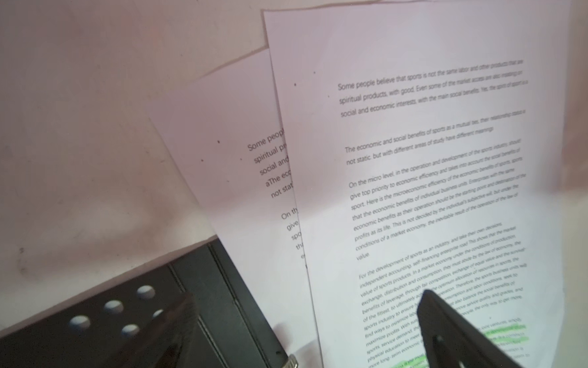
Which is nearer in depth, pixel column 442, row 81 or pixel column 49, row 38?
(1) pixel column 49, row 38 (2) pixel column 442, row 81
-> 1
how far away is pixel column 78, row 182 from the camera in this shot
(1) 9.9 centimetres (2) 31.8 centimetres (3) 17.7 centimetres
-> 1
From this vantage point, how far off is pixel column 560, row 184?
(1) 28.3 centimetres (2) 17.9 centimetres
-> 2
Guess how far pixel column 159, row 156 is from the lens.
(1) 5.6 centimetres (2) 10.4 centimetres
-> 2
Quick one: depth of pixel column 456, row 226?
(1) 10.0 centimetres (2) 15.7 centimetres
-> 2
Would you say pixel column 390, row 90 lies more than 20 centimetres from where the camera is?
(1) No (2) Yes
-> 1
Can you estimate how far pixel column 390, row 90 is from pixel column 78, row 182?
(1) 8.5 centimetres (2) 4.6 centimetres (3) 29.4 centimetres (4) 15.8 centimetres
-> 4
